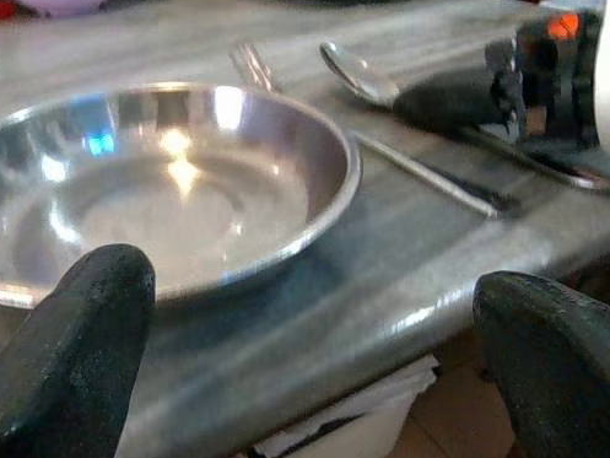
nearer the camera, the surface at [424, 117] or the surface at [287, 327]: the surface at [287, 327]
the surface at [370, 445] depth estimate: 84.6 cm
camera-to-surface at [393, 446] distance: 90.2 cm
